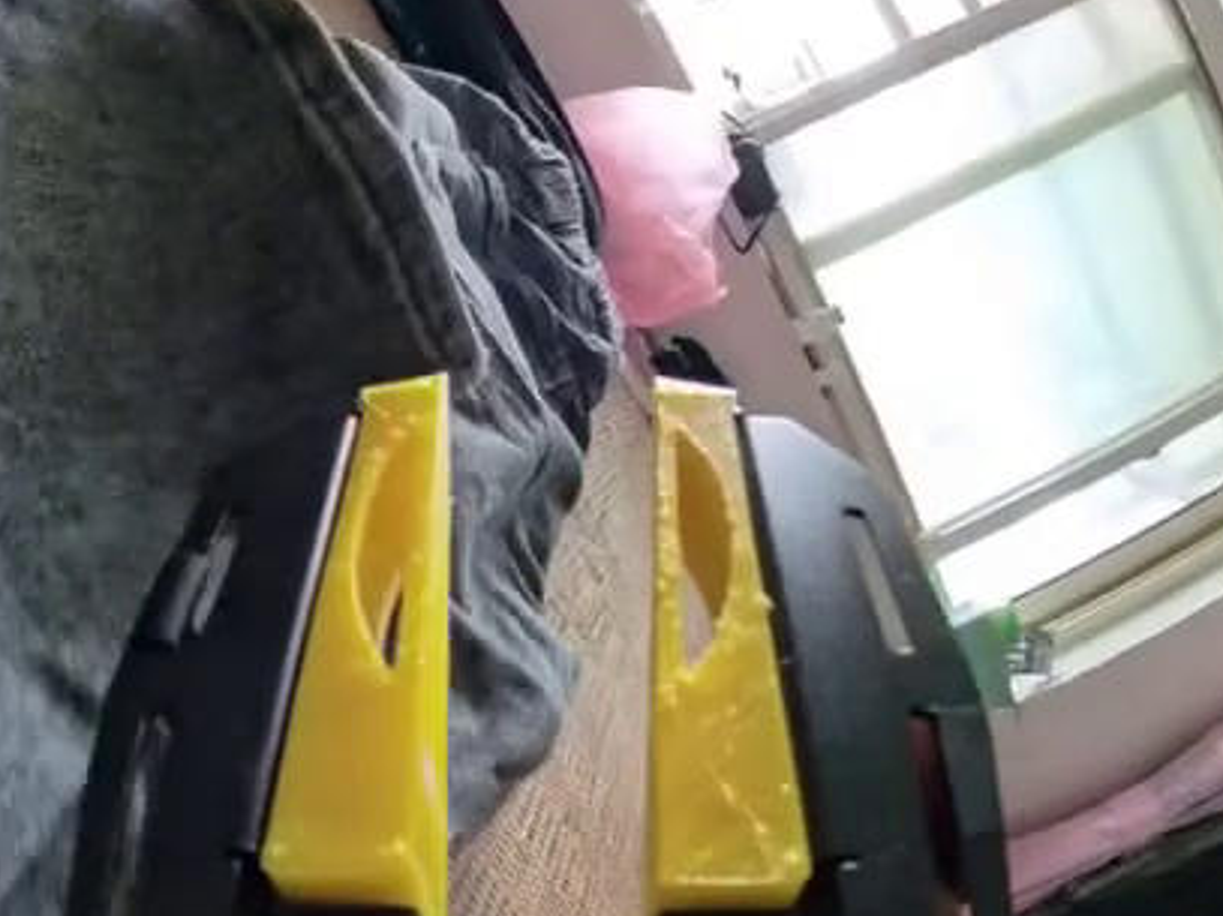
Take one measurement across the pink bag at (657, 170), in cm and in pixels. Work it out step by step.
Physical size ~ 28.6 cm
Edge pixels: (638, 87), (691, 312)
Size in pixels = sqrt((691 - 638)**2 + (312 - 87)**2) = 231 px
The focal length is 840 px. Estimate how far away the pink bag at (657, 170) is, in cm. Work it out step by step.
Distance = focal length * physical size / size in pixels = 840 * 28.6 / 231 = 104.0 cm
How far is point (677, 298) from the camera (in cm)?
104.0
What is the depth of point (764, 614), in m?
0.084
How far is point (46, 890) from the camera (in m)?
0.100
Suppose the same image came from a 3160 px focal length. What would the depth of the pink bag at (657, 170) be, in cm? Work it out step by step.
Distance = focal length * physical size / size in pixels = 3160 * 28.6 / 231 = 391.2 cm
